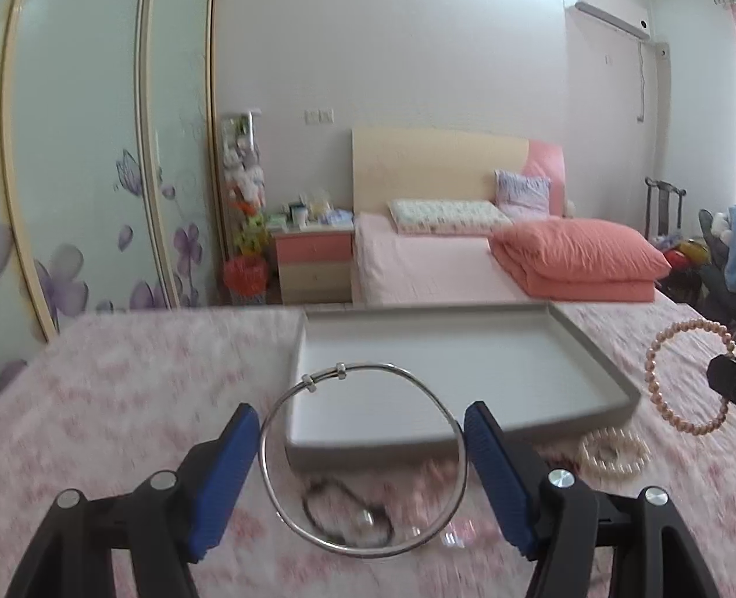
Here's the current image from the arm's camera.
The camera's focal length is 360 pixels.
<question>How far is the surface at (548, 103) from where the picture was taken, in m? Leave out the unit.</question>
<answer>2.04</answer>
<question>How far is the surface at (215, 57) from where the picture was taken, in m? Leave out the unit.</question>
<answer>1.76</answer>
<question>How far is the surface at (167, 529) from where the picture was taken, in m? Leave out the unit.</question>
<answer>0.05</answer>
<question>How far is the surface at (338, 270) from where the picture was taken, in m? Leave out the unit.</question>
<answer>2.07</answer>
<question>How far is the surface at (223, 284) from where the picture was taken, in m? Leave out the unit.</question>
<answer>2.24</answer>
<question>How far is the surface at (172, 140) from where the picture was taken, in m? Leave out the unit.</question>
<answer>1.46</answer>
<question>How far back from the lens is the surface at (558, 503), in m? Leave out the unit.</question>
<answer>0.06</answer>
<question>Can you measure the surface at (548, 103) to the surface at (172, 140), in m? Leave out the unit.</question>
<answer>2.39</answer>
